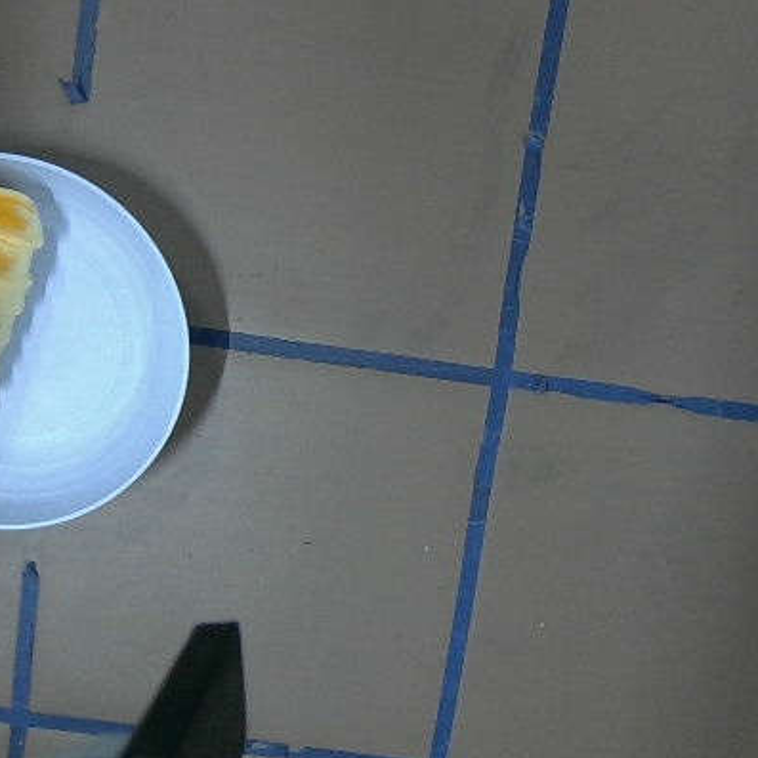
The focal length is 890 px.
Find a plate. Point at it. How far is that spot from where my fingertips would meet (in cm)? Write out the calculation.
Where the fingertips would meet: at (506, 636), depth ≈ 16.0 cm
Plate: at (79, 413), depth ≈ 49.6 cm
Ahead = object depth − fingertip depth = 49.6 − 16.0 = 33.6 cm
Right of the fingertips ≈ -21.4 cm
Down from the fingertips ≈ -0.4 cm
Straight-line distance = √(ahead² + right² + down²) = √(33.6² + (-21.4)² + (-0.4)²) = 39.8 cm
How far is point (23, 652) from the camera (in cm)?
51.5
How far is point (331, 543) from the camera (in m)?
0.51
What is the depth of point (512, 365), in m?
0.50
